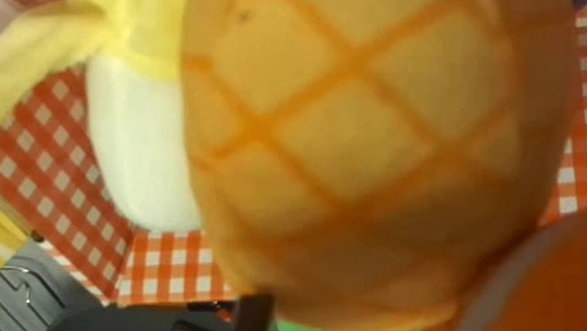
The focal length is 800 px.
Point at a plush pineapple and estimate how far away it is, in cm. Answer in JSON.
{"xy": [381, 50], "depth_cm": 13.2}
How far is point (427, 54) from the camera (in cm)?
13.1
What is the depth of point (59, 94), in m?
0.265
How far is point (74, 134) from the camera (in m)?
0.273
